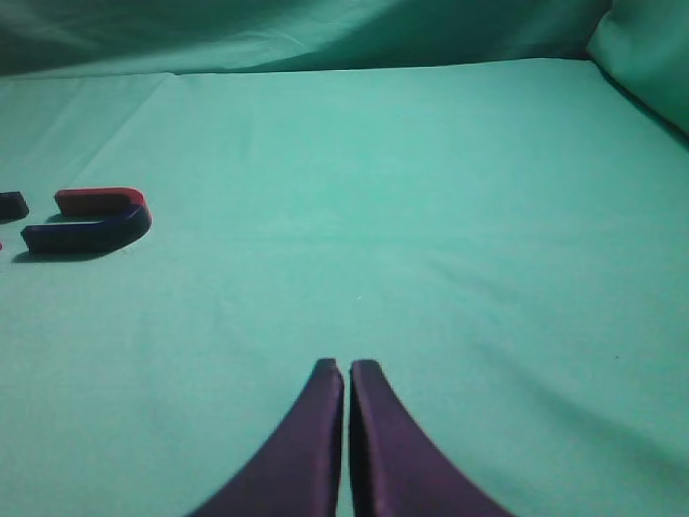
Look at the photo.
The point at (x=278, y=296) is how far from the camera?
About 340 millimetres
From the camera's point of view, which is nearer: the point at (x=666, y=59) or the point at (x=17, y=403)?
The point at (x=17, y=403)
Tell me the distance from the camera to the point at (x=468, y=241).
About 374 millimetres
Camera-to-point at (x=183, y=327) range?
About 324 millimetres
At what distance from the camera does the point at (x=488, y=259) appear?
About 357 millimetres
